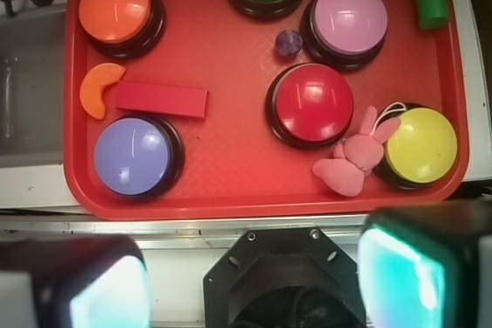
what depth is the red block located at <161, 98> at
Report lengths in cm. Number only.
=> 27.6
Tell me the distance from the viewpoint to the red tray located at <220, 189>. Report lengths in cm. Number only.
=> 29.2
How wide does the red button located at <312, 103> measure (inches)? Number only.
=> 3.3
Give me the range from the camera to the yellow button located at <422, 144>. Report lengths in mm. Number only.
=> 266
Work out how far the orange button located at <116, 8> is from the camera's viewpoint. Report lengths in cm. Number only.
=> 26.2
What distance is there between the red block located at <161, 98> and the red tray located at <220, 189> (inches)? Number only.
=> 4.2
